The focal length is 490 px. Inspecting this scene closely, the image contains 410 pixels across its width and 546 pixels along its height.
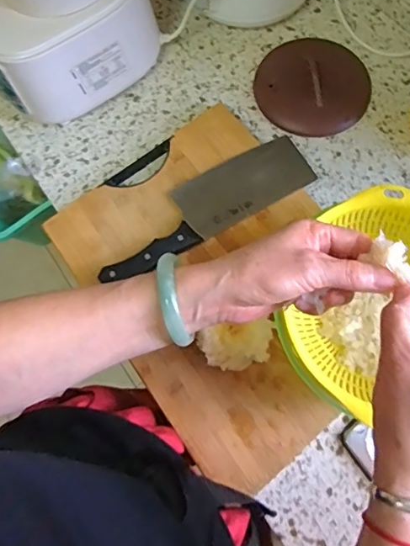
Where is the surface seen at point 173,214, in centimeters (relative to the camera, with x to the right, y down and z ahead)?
(-4.0, -8.0, 63.3)

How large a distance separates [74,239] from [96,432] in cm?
25.8

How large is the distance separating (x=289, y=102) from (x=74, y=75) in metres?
0.295

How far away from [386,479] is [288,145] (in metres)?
0.423

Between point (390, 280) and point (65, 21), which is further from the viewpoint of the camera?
point (65, 21)

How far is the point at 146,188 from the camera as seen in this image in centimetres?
64.8

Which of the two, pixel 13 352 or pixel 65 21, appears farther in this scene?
pixel 65 21

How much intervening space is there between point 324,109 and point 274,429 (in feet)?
1.340

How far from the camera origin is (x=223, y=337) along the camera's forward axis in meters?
0.561

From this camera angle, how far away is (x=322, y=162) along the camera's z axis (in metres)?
0.653

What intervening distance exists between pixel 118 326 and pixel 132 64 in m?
0.440

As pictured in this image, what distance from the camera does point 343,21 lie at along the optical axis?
0.695m

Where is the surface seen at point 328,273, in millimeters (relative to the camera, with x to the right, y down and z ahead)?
(87, -3, 344)

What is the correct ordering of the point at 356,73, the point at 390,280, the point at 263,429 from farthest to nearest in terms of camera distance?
the point at 356,73
the point at 263,429
the point at 390,280

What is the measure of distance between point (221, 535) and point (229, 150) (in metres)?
0.421

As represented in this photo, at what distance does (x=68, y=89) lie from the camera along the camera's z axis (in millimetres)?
632

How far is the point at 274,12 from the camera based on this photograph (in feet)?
2.265

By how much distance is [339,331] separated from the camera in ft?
1.838

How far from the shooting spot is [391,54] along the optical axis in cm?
67.8

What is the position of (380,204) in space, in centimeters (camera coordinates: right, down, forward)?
(19.1, -7.7, 51.6)

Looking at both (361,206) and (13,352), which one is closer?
(13,352)

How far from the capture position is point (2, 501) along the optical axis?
0.868 feet

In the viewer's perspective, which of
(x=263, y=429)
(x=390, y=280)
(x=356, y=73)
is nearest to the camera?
(x=390, y=280)
